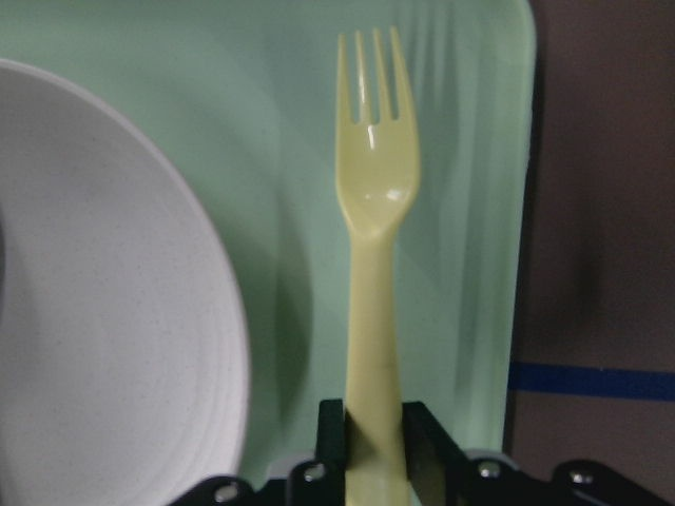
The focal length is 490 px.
Question: From the camera's point of view, which is nearer: the spot at (381, 486) or the spot at (258, 384)?
Answer: The spot at (381, 486)

Question: Work out how far the spot at (117, 180) is from the camera's viewpoint. I need it in centimeters.
Answer: 16.7 centimeters

Question: What's the spatial distance between the spot at (392, 312) and the spot at (258, 384) (centimeters)?
Answer: 5.7 centimeters

